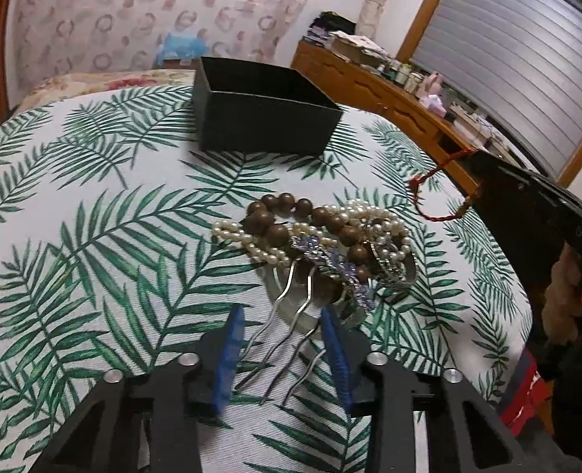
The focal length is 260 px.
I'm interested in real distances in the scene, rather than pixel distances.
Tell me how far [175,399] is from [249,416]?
2.33 inches

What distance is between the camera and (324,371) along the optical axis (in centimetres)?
12.4

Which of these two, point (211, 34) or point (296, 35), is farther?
point (296, 35)

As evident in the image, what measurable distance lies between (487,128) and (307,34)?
1661 millimetres

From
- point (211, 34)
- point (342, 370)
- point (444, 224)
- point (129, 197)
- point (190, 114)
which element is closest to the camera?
point (342, 370)

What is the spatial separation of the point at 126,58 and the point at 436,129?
2.115 metres

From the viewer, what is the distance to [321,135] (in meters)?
0.240

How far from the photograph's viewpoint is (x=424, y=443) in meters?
0.104

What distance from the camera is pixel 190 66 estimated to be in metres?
1.429

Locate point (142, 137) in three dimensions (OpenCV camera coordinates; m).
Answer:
(-0.136, -0.093, 0.196)

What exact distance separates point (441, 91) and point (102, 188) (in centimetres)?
185.5

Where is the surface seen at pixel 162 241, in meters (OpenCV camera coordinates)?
(-0.077, 0.002, 0.141)

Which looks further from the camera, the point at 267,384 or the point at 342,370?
the point at 267,384

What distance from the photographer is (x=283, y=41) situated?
1.754 meters

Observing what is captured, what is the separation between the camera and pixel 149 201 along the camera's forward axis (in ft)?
0.509

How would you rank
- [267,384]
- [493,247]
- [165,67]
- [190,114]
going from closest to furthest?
[267,384]
[190,114]
[493,247]
[165,67]

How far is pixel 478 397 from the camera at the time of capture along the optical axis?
5.0cm

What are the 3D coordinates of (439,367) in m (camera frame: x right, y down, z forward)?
(0.110, 0.094, 0.147)

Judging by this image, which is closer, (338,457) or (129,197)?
(338,457)

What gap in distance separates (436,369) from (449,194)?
30.1cm

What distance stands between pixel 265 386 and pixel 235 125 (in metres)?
0.190

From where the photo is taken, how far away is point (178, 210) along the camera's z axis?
0.522 ft

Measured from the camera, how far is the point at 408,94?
53.35 inches
